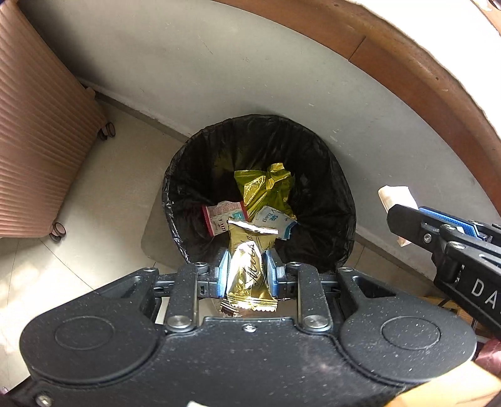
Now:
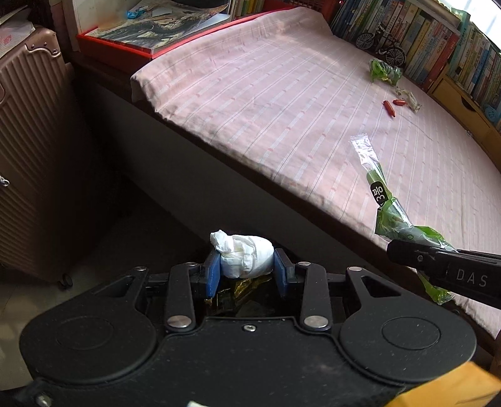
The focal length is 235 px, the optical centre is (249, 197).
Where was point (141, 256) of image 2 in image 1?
[132, 178]
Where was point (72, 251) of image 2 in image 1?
[55, 194]
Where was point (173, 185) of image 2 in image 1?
[151, 78]
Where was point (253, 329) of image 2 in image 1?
on the gripper
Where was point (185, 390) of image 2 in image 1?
on the gripper
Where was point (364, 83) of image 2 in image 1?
out of view
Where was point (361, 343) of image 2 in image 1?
on the gripper
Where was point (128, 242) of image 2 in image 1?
[115, 166]
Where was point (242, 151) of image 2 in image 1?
out of view
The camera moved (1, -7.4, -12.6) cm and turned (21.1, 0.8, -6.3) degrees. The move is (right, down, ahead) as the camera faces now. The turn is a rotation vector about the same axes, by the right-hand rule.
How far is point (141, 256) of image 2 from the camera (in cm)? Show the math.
In image 1: (132, 178)
Lens distortion: too large to triangulate
Depth ≈ 80.1 cm
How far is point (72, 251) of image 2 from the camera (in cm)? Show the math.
In image 1: (55, 194)
Lens distortion: too large to triangulate
Depth ≈ 65.2 cm
